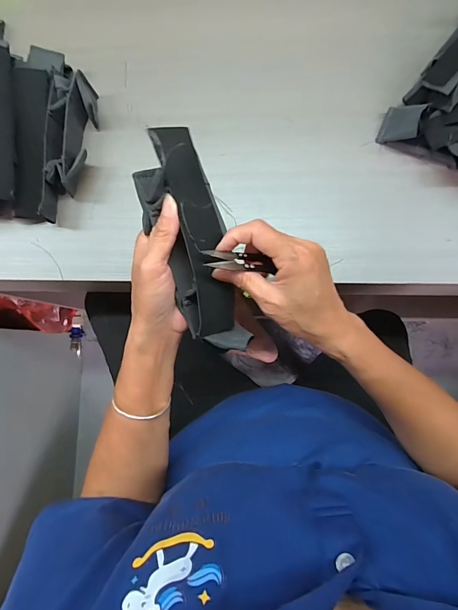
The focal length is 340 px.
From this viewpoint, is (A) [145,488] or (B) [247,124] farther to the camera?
(B) [247,124]

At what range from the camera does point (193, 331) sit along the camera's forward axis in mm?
310

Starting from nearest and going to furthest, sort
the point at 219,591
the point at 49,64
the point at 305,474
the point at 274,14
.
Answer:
the point at 219,591 → the point at 305,474 → the point at 49,64 → the point at 274,14

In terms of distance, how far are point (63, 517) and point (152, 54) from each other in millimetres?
566

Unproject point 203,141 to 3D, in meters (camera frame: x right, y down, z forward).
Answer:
(-0.034, -0.217, 0.446)

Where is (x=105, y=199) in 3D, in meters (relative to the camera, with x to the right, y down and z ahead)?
(-0.166, -0.142, 0.452)

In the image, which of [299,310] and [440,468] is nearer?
[299,310]

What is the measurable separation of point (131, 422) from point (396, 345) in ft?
1.948

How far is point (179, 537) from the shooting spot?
0.693ft

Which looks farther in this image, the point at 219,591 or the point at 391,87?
the point at 391,87

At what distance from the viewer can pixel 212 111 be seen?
0.454 m

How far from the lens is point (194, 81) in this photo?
46.2 centimetres

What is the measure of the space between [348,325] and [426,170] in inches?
10.89

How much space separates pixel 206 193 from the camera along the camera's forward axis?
0.293 meters

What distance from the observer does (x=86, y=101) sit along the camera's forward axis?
1.397 ft

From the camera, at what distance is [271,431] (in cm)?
34.6

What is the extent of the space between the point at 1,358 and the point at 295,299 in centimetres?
78.3

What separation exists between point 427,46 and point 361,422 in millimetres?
480

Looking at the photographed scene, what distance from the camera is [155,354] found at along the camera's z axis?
1.011ft

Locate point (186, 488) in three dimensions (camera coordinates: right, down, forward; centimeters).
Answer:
(-3.3, 13.9, 25.6)

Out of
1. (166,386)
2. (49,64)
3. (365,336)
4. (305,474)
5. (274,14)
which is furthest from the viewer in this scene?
(274,14)

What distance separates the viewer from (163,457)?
13.42 inches

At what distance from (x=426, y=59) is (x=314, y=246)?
360 millimetres
